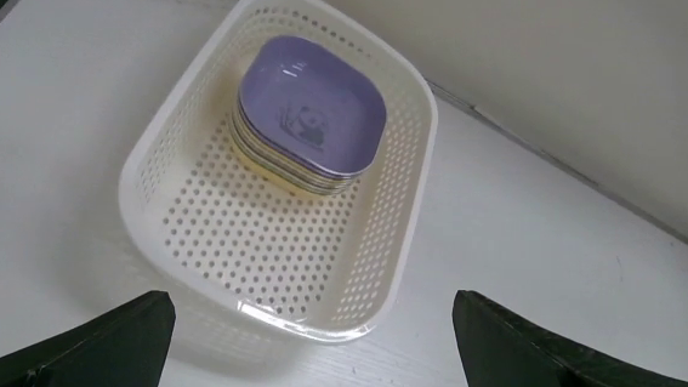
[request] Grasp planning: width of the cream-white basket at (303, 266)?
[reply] 23.9 cm
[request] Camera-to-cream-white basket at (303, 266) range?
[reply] 47.0 cm
